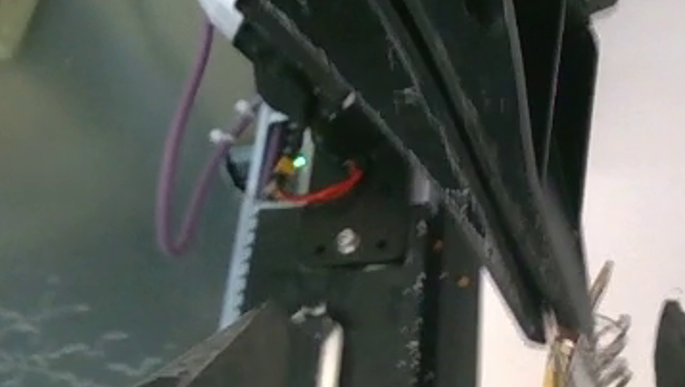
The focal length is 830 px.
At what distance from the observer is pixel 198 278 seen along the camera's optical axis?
55.4cm

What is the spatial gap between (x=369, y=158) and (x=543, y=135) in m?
0.36

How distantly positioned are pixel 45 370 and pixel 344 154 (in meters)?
0.24

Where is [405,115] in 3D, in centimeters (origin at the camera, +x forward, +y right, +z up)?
(16.8, 1.3, 1.6)

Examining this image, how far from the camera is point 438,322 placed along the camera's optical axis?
1.594 feet

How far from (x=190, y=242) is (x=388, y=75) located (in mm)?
426

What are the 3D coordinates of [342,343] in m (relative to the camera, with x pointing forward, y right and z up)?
(0.495, 0.001, -0.089)

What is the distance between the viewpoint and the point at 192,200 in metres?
0.59

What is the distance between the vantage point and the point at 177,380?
0.11 metres

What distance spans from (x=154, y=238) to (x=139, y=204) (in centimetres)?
3.4

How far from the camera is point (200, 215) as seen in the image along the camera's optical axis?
0.58 metres

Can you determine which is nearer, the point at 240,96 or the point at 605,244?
the point at 605,244

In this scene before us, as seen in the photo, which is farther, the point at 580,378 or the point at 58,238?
the point at 58,238

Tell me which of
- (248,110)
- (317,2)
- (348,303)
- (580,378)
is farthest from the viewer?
(248,110)

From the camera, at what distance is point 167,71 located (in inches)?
26.18

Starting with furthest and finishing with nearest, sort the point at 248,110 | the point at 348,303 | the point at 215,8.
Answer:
the point at 248,110
the point at 348,303
the point at 215,8

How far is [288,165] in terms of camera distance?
0.57 metres

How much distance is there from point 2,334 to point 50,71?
22.9 cm

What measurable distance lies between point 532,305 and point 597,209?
32.3 cm

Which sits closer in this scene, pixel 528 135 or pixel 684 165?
pixel 528 135

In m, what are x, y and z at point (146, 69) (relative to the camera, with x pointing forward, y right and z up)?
(0.673, -0.147, 0.094)

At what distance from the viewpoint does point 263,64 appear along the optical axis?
1.497 feet

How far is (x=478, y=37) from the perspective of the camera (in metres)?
0.16
